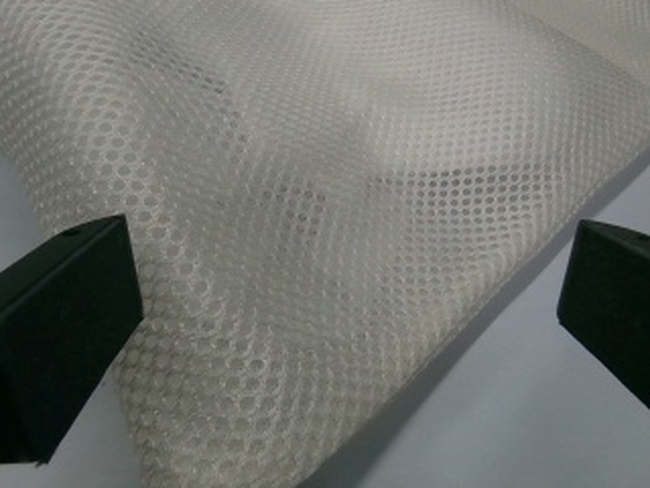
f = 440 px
range to the spot at pixel 293,346 ... 117 mm
the spot at pixel 133,23 range from camera ... 147 mm
the spot at pixel 29,141 to the spot at pixel 646,336 depth separation ... 49 mm
viewer distance to the spot at pixel 344,51 ... 194 mm
viewer distance to the spot at pixel 504,64 ... 188 mm
